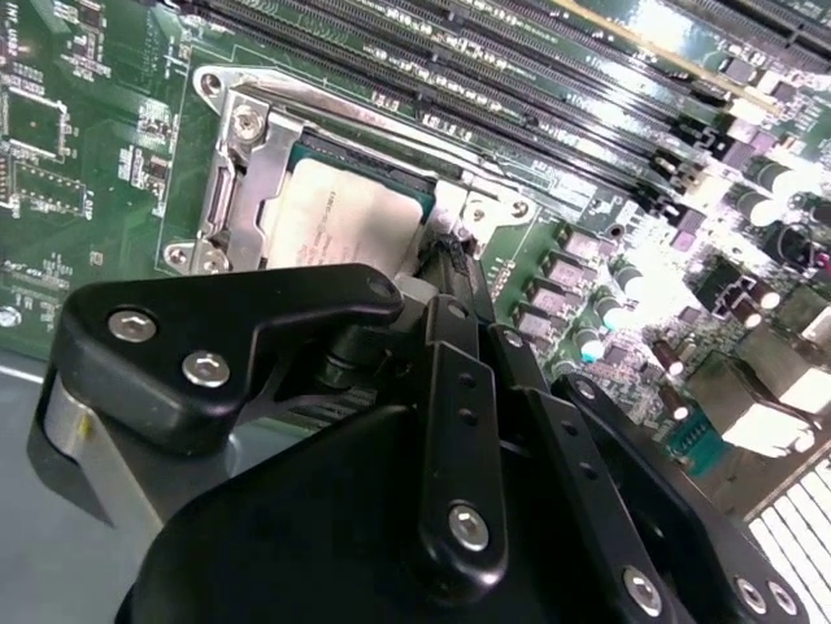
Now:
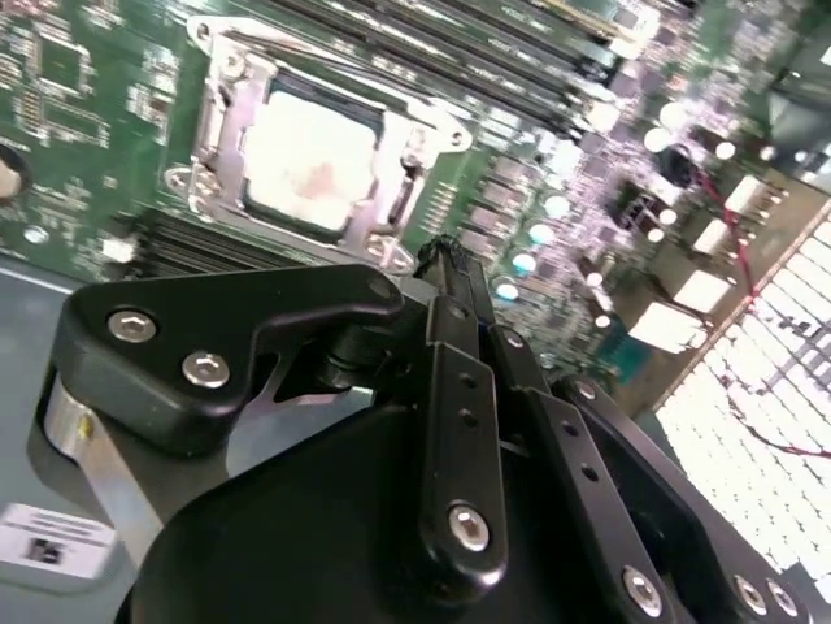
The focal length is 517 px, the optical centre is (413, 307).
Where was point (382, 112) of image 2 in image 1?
[432, 180]
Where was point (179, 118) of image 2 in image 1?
[181, 187]
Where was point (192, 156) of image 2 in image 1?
[197, 231]
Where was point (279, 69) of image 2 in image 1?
[307, 130]
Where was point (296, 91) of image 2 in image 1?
[327, 156]
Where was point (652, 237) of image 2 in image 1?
[749, 323]
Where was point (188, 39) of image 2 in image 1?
[193, 94]
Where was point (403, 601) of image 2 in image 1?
on the gripper
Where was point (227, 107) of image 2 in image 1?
[241, 174]
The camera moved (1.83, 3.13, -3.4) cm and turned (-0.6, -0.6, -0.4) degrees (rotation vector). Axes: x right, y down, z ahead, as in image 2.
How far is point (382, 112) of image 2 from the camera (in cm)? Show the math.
Match in image 1: (432, 180)
Lens distortion: small
Without the rotation = (432, 180) rotated by (0.6, 0.6, 0.4) degrees = (438, 174)
Shift in y = 174 - 112 = 62 px
Pixels from centre = 174 - 307 = -133 px
Depth = (focal length × move down - pixels from centre × move ahead) / shift = (517 × 3.13 - (-133) × (-3.4)) / 62 = (1618.21 - 452.2) / 62 = 1166.01 / 62 = 18.8 cm
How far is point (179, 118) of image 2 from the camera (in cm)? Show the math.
Match in image 1: (181, 187)
Lens distortion: small
Without the rotation = (181, 187) rotated by (0.6, 0.6, 0.4) degrees = (188, 180)
Shift in y = 180 - 118 = 62 px
Pixels from centre = 180 - 307 = -127 px
Depth = (focal length × move down - pixels from centre × move ahead) / shift = (517 × 3.13 - (-127) × (-3.4)) / 62 = (1618.21 - 431.8) / 62 = 1186.41 / 62 = 19.1 cm
